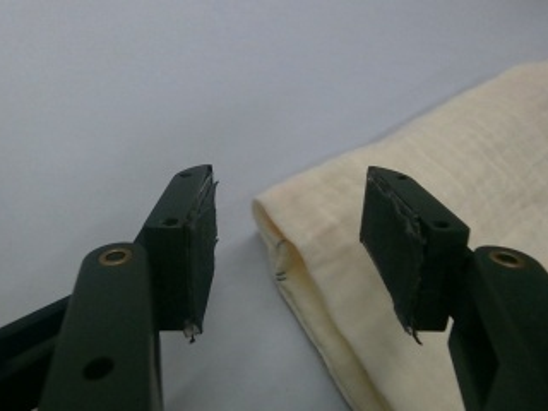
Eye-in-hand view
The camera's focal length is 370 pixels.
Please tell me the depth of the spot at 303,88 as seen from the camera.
6.9 in
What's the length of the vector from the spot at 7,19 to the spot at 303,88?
6.0 in
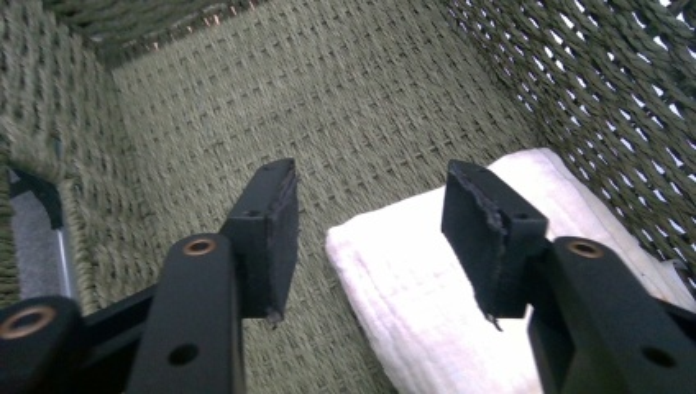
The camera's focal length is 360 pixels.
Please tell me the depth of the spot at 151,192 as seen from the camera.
9.2 in
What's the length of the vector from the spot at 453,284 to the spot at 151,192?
7.7 in
